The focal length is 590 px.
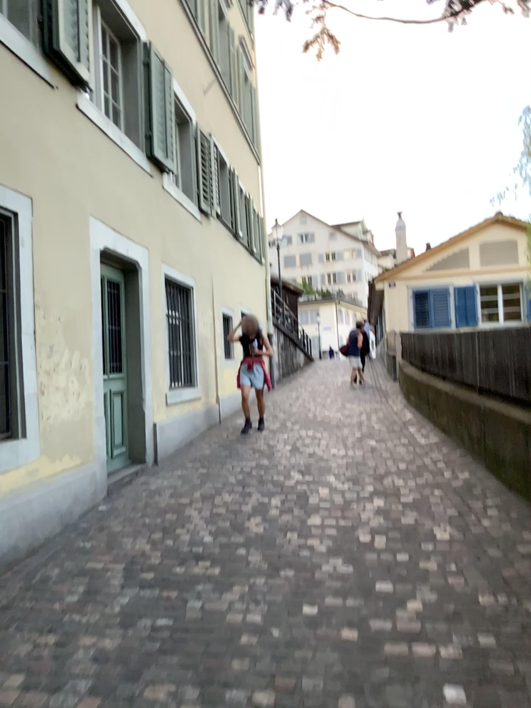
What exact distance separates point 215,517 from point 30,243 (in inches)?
91.9

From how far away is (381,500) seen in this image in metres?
4.83

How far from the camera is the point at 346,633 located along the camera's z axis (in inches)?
105

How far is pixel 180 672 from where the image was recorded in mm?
2418

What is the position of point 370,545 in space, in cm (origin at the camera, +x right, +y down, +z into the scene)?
(70, 130, 385)

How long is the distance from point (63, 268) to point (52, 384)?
0.86 meters

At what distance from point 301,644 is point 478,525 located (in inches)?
76.0

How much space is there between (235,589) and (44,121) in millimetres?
3282

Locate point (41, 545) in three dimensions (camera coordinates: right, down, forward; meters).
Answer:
(-1.44, 1.28, 3.79)

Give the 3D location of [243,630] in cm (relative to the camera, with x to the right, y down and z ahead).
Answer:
(-10, 130, 270)

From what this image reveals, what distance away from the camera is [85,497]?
4.53m

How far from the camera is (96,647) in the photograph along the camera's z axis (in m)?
2.57

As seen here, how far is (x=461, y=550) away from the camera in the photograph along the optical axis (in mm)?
3562

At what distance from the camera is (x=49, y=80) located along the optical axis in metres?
4.13

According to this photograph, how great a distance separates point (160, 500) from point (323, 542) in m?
1.62

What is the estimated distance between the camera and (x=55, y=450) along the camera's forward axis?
13.4ft

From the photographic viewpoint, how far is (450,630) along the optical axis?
258 centimetres
